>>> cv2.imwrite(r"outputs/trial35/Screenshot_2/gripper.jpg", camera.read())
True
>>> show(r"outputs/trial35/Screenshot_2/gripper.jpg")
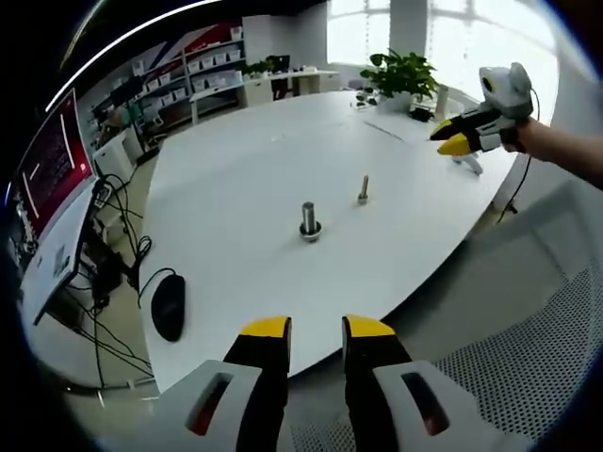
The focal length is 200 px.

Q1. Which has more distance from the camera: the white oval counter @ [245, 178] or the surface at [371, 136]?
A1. the surface at [371, 136]

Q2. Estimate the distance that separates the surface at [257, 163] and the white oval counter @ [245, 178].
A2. about 7.1 cm

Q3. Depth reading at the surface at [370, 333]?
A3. about 8.6 cm

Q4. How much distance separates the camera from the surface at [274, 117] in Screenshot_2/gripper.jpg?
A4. about 78.0 cm

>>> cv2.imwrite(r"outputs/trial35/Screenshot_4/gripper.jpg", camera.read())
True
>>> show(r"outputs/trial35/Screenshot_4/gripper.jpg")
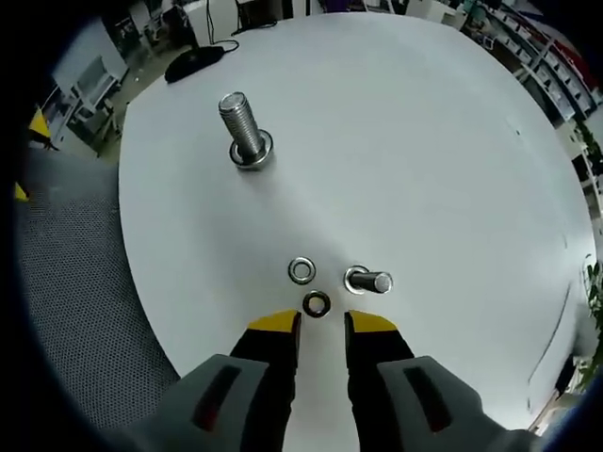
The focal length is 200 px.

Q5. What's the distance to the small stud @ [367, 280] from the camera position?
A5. about 8.7 cm

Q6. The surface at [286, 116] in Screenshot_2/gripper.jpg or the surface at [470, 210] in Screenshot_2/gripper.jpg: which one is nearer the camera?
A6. the surface at [470, 210] in Screenshot_2/gripper.jpg

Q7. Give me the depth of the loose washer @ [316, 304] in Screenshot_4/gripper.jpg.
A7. about 13.0 cm

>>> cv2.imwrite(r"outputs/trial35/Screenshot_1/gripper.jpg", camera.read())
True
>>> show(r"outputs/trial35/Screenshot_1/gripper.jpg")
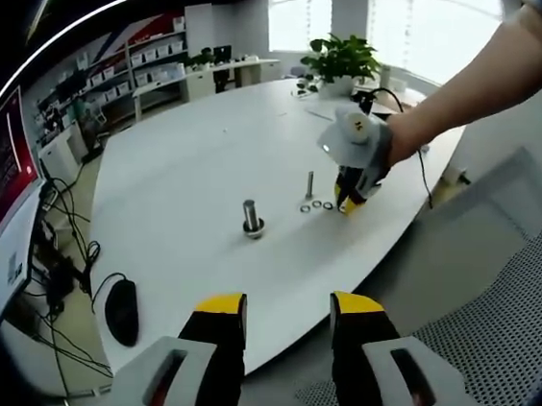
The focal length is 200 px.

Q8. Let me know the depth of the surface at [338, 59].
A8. about 74.6 cm

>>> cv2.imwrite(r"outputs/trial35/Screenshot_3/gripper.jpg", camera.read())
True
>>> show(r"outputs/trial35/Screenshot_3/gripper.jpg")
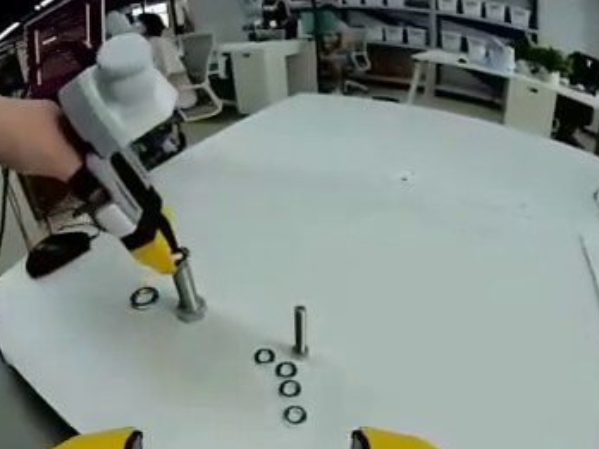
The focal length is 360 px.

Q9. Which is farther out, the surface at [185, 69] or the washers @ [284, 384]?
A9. the surface at [185, 69]

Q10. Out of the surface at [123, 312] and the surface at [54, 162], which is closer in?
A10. the surface at [54, 162]

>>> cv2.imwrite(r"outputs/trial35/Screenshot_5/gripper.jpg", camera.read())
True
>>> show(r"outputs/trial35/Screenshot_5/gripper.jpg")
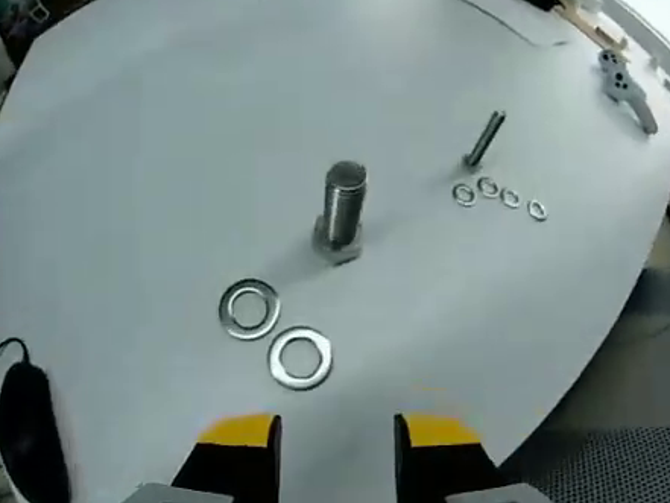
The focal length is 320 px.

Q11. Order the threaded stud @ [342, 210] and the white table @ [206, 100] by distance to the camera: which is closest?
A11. the threaded stud

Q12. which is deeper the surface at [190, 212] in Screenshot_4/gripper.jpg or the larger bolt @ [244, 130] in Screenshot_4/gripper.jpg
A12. the surface at [190, 212] in Screenshot_4/gripper.jpg

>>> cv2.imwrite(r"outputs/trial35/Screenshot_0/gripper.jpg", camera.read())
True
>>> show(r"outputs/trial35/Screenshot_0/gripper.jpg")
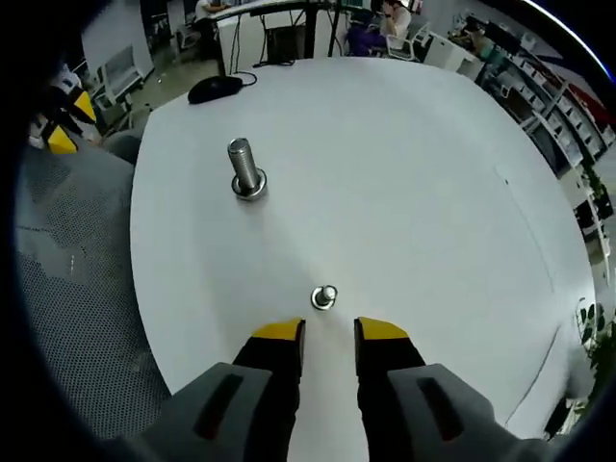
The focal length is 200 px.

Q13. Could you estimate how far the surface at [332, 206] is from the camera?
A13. about 20.3 cm

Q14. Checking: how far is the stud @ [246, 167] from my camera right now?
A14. about 16.2 cm

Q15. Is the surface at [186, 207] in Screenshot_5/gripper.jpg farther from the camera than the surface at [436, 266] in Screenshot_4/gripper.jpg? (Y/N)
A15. Y

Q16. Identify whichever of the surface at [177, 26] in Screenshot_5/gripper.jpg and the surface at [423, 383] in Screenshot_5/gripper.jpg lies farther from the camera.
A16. the surface at [177, 26] in Screenshot_5/gripper.jpg

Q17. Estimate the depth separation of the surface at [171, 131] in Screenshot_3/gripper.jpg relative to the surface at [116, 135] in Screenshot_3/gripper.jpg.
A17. about 208.2 cm

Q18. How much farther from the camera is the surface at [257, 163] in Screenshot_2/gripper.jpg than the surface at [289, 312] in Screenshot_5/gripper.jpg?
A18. 32.2 cm

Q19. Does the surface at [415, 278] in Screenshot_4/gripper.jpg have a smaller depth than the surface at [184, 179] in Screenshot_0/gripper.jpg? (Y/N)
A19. Y

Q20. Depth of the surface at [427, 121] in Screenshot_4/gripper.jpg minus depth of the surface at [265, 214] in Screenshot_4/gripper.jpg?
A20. about 2.4 cm

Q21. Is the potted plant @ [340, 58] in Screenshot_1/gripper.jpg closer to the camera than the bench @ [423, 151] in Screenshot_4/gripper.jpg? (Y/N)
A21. N

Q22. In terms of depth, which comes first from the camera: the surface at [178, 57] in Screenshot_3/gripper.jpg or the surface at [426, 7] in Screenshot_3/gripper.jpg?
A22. the surface at [178, 57] in Screenshot_3/gripper.jpg

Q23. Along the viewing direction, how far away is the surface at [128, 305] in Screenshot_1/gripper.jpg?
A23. about 22.4 cm

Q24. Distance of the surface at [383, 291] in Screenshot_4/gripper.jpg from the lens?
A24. about 7.6 cm

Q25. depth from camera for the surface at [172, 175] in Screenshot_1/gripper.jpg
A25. about 47.9 cm

